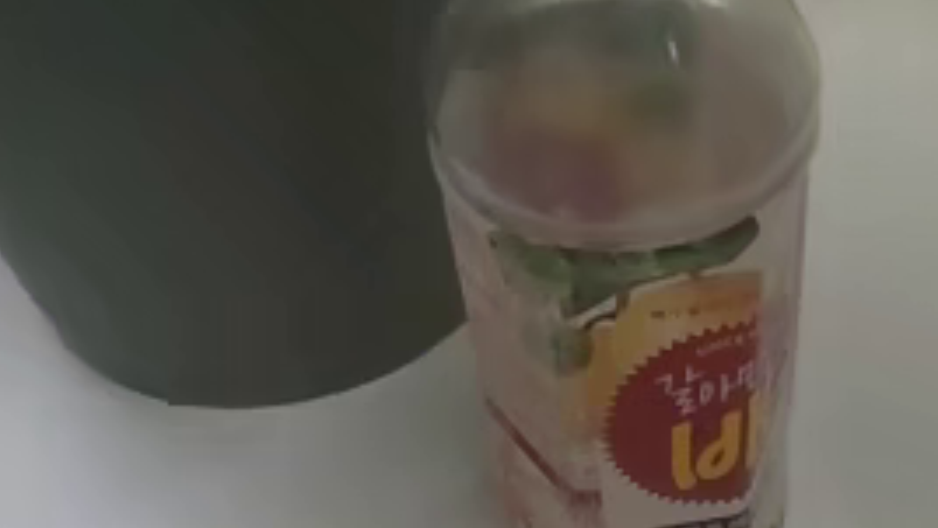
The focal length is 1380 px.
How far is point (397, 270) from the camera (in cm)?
36.0
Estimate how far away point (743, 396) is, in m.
0.26
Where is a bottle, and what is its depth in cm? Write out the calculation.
Location: (621, 141)
Edge pixels: (435, 162), (806, 162)
Span in the image = 806 - 435 = 371 px
Physical span ≈ 6.1 cm
Depth = focal length * physical span / span in the image = 1380 * 6.1 / 371 = 22.7 cm
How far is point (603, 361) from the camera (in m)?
0.24
